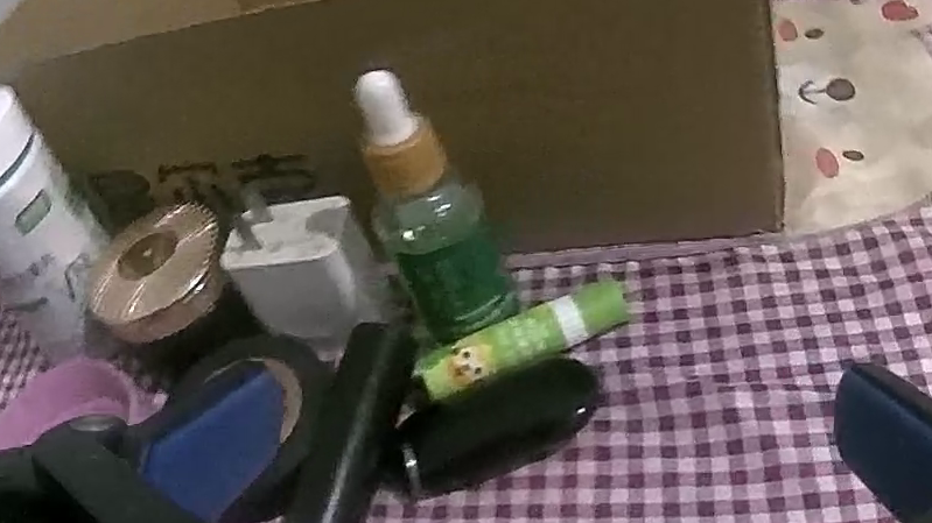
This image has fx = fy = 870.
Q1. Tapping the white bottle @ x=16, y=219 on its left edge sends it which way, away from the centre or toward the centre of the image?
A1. Toward the centre.

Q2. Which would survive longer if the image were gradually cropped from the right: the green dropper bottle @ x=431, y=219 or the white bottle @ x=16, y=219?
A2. The white bottle.

